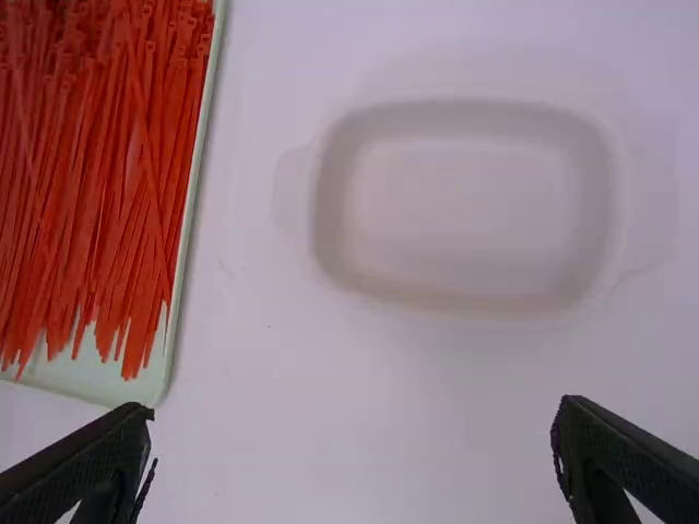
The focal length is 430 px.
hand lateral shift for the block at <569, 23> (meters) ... not found
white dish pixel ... <464, 201>
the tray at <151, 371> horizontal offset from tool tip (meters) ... left: 0.166
